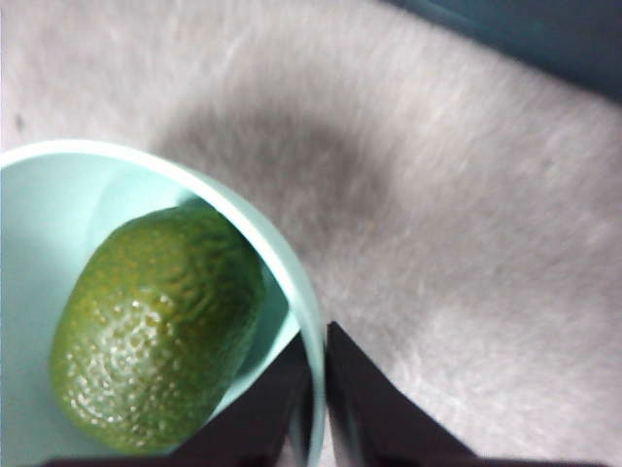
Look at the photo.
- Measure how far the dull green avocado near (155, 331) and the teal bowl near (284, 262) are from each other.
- ~3.8 centimetres
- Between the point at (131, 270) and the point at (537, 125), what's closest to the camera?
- the point at (131, 270)
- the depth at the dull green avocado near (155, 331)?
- ~11.0 centimetres
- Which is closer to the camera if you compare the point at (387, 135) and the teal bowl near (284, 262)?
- the teal bowl near (284, 262)
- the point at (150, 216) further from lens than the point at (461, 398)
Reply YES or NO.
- NO
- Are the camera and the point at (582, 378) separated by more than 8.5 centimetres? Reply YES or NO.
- YES
